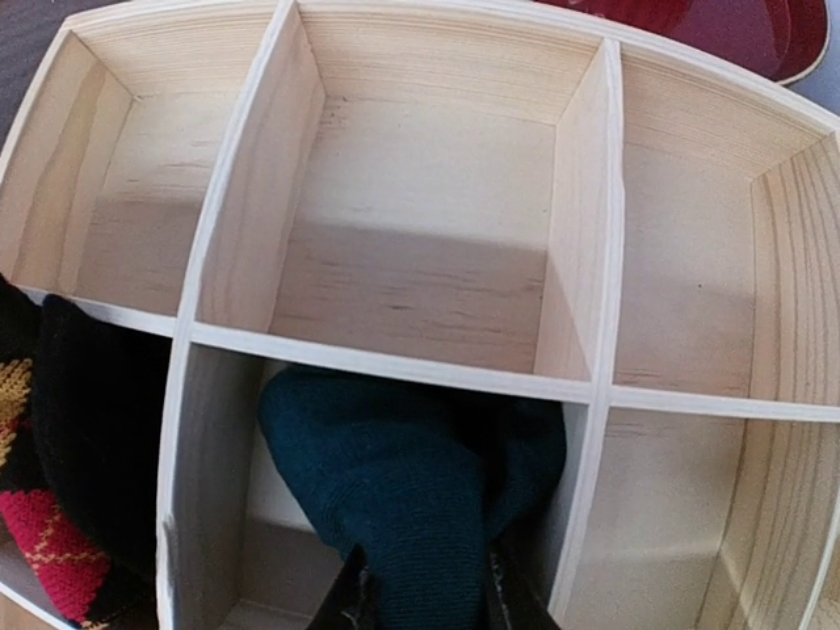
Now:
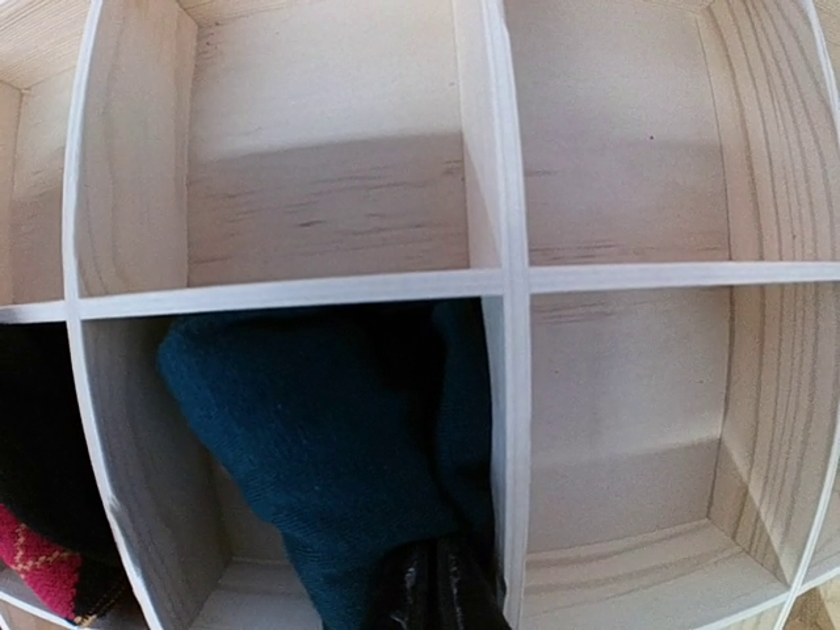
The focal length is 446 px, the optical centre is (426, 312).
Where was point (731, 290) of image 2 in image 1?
[746, 424]
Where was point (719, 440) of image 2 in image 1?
[716, 556]
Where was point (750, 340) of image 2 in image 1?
[756, 469]
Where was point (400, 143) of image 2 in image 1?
[493, 254]
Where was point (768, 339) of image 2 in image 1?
[773, 469]
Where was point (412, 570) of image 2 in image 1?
moved
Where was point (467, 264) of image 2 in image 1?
[531, 372]
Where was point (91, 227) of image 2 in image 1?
[215, 258]
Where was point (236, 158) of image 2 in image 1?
[342, 230]
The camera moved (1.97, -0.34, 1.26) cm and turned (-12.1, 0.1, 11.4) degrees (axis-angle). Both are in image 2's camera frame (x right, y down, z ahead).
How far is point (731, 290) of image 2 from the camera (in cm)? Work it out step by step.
Same point in image 1: (746, 424)
Lens distortion: too large to triangulate
Depth by eye: about 11.5 cm
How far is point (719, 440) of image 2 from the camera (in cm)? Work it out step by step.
Same point in image 1: (716, 556)
Lens distortion: too large to triangulate
Depth by eye: about 11.9 cm
